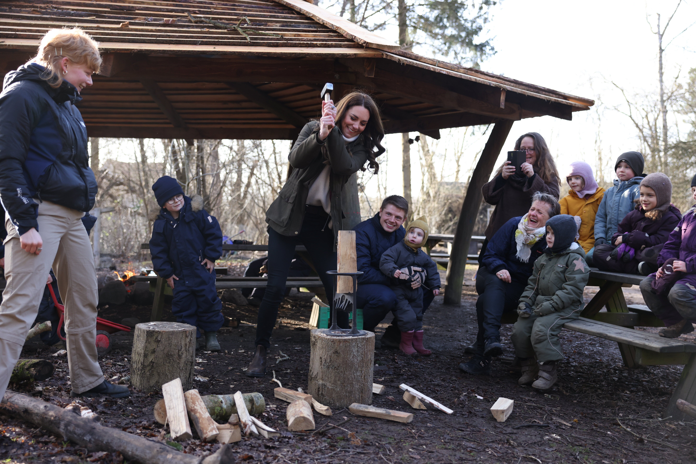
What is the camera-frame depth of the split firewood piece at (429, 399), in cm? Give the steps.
Edges: (400, 385), (452, 413)
Real size across the view ~ 40.3 cm
Size in the image = sqrt((452 - 400)**2 + (413 - 385)**2) = 59 px
Focal length ~ 510 px
Distance = focal length * real size / size in the image = 510 * 40.3 / 59 = 348.4 cm
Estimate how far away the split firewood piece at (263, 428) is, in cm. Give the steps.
Edges: (249, 417), (279, 435)
Real size across the view ~ 19.0 cm
Size in the image = sqrt((279 - 249)**2 + (435 - 417)**2) = 35 px
Distance = focal length * real size / size in the image = 510 * 19.0 / 35 = 276.9 cm
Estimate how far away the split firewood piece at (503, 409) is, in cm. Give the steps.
Edges: (513, 400), (496, 420)
Real size across the view ~ 16.7 cm
Size in the image = sqrt((513 - 496)**2 + (420 - 400)**2) = 26 px
Distance = focal length * real size / size in the image = 510 * 16.7 / 26 = 327.6 cm
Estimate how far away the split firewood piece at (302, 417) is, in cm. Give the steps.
Edges: (300, 399), (300, 430)
Real size across the view ~ 17.4 cm
Size in the image = 430 - 399 = 31 px
Distance = focal length * real size / size in the image = 510 * 17.4 / 31 = 286.3 cm
